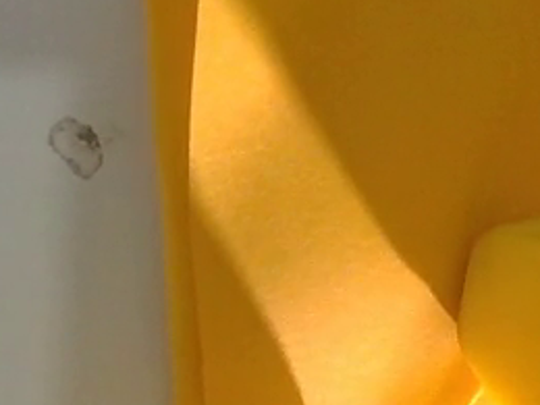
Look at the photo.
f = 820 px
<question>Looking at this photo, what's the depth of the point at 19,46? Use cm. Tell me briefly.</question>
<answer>6.7 centimeters or so.</answer>
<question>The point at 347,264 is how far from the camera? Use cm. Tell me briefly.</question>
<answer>8.3 centimeters, roughly.</answer>
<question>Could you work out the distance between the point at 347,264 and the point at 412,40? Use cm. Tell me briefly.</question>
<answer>Just about 2.3 centimeters.</answer>
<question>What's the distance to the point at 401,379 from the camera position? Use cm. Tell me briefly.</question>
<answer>The point at 401,379 sits about 8.9 centimeters away.</answer>
